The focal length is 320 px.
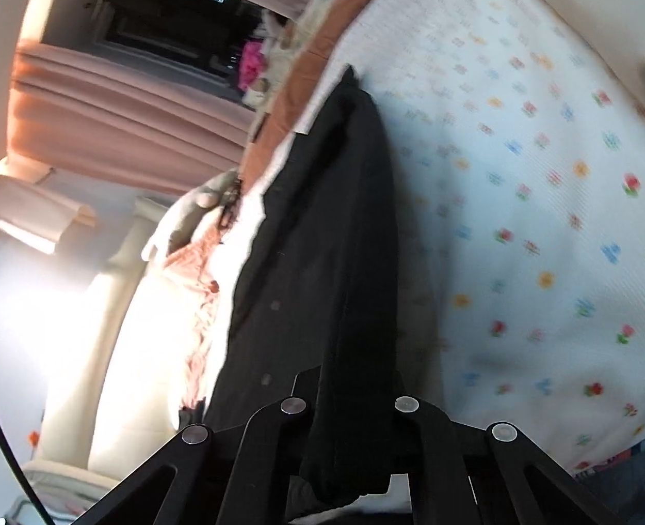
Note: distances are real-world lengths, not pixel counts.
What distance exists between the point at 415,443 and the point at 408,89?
299mm

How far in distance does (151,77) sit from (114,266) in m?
1.011

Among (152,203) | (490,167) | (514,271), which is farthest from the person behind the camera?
(152,203)

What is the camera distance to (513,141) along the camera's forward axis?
0.140 metres

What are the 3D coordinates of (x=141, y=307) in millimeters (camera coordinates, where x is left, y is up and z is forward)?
(878, -212, 1375)

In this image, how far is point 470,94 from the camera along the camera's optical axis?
0.183 m

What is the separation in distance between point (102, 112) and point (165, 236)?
3.114 ft

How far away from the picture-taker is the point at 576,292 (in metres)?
0.093

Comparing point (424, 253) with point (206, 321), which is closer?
point (424, 253)

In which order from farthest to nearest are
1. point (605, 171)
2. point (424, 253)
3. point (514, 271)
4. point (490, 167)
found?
point (424, 253), point (490, 167), point (514, 271), point (605, 171)

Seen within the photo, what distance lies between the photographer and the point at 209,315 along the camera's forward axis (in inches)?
44.10

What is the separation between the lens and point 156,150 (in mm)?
1601

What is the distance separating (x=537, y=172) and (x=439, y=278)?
0.077 metres

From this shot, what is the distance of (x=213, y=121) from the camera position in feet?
5.018

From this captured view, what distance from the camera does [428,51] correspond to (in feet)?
0.849

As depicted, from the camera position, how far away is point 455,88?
0.659 ft

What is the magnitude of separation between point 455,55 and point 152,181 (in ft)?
6.306

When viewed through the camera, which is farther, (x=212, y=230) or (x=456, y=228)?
(x=212, y=230)

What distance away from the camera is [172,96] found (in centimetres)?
139.5

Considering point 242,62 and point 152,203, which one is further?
point 152,203

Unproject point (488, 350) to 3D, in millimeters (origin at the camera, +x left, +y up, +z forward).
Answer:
(-72, -38, 123)

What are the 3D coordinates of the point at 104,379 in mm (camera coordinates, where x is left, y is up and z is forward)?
(932, -486, 1069)

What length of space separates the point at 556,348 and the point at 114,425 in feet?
4.492
